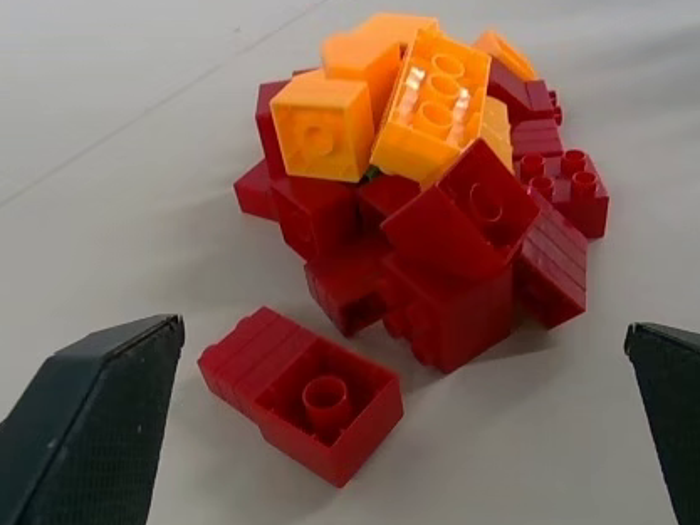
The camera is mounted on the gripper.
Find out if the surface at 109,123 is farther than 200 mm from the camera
Yes

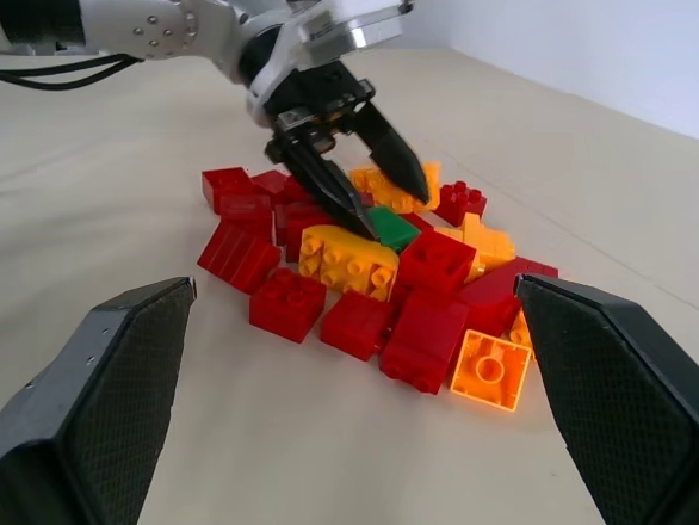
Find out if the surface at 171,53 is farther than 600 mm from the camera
No

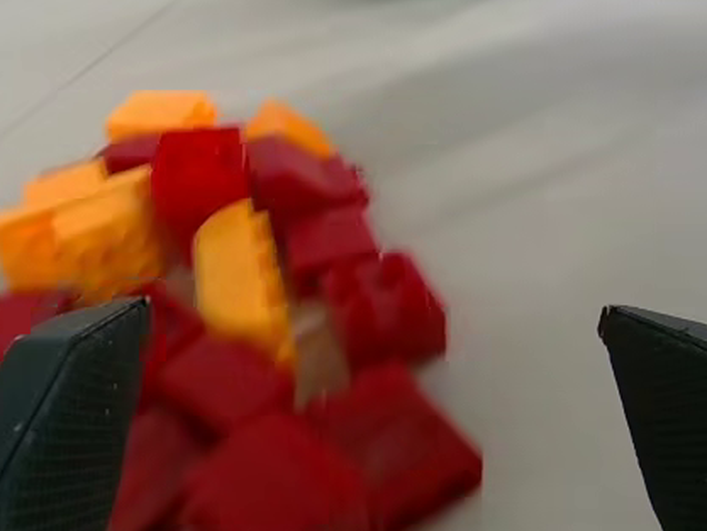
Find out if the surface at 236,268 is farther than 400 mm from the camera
No

